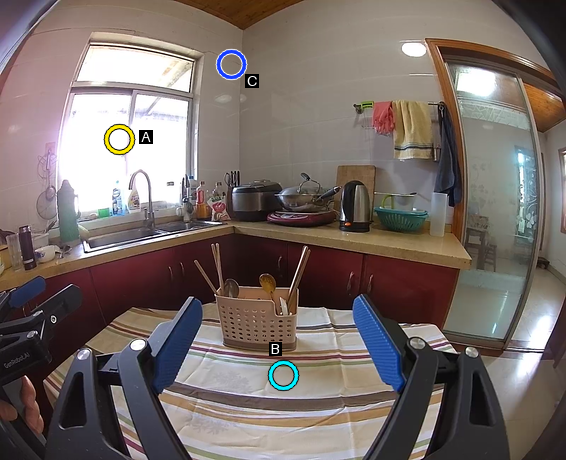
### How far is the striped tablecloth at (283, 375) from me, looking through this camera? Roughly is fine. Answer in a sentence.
From the viewpoint of this photo, the striped tablecloth at (283, 375) is 40 centimeters away.

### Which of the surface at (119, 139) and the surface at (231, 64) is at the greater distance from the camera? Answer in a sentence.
Of the pair the surface at (119, 139) and the surface at (231, 64), the one farther out is the surface at (231, 64).

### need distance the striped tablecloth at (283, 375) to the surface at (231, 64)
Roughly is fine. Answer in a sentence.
The real-world distance between the striped tablecloth at (283, 375) and the surface at (231, 64) is approximately 237 centimeters.

